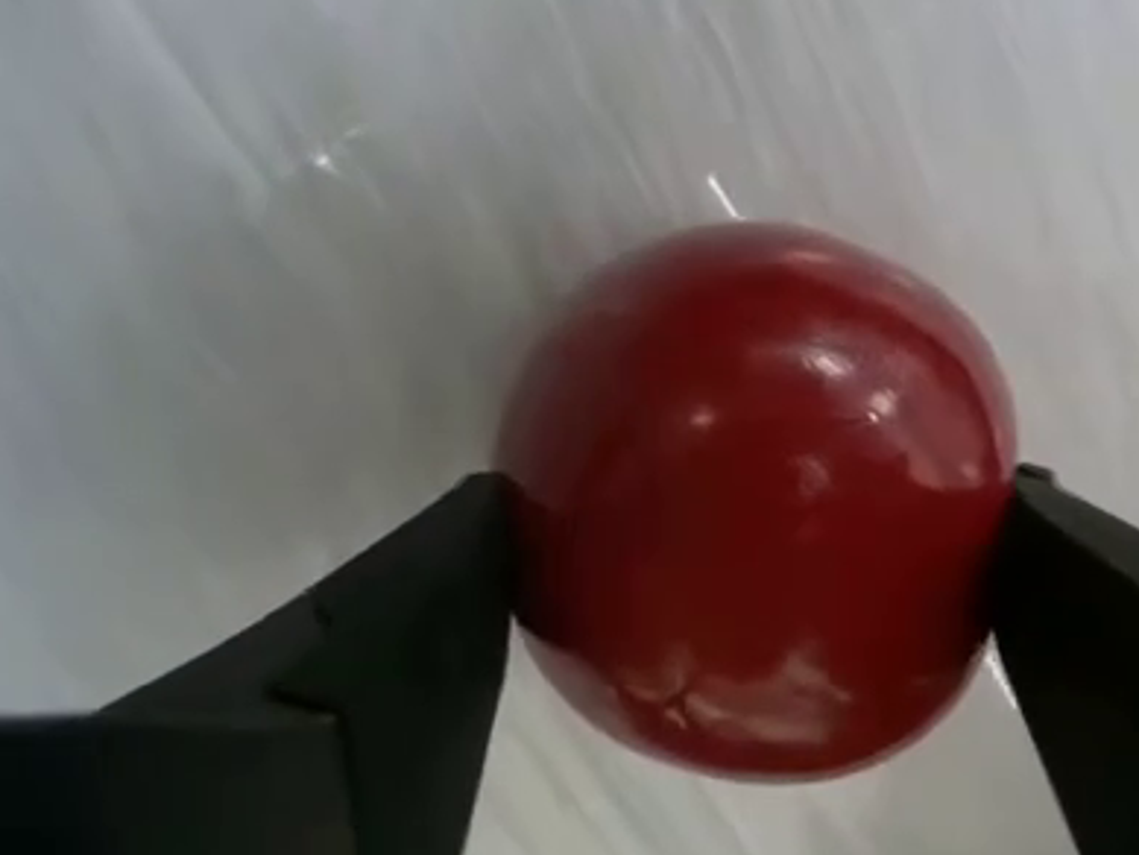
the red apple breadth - 52 millimeters
